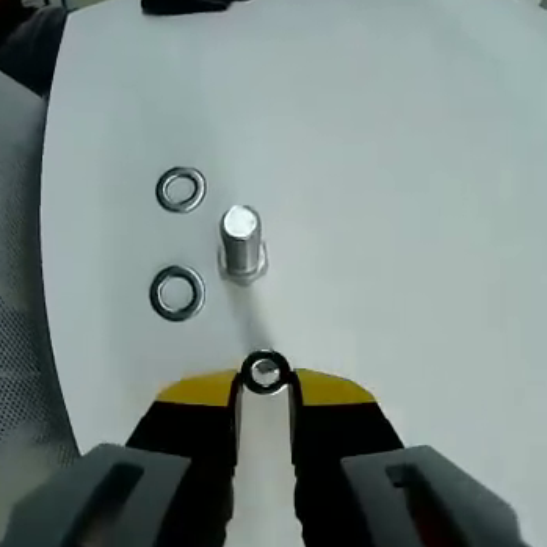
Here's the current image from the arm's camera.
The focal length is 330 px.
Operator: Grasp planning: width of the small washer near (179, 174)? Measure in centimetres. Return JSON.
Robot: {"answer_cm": 3.6}
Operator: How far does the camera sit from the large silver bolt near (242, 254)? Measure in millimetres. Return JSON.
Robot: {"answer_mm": 169}
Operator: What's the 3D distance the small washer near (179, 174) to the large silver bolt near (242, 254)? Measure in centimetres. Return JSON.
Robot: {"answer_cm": 10.0}
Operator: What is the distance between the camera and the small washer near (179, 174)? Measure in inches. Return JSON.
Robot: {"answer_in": 9.4}
